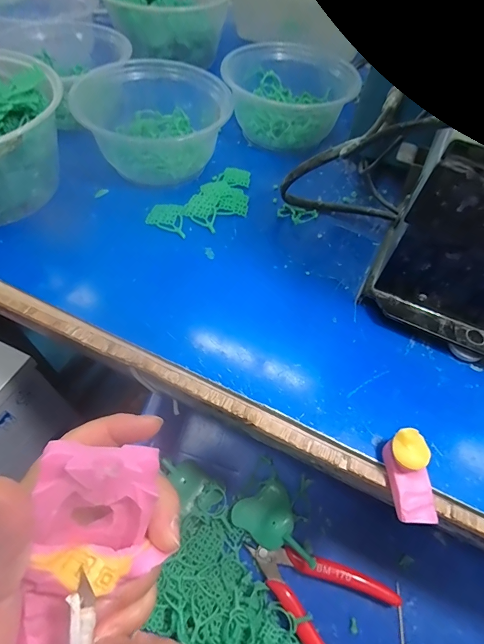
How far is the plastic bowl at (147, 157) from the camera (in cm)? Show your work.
Opposite edges: (69, 108), (233, 108)
Physical size ≈ 15.1 cm
Size in the image = 233 - 69 = 164 px
Focal length ≈ 360 px
Distance = focal length · physical size / size in the image = 360 · 15.1 / 164 = 33.1 cm
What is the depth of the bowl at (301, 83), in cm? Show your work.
Opposite edges: (222, 79), (361, 79)
Physical size ≈ 14.2 cm
Size in the image = 361 - 222 = 139 px
Distance = focal length · physical size / size in the image = 360 · 14.2 / 139 = 36.8 cm
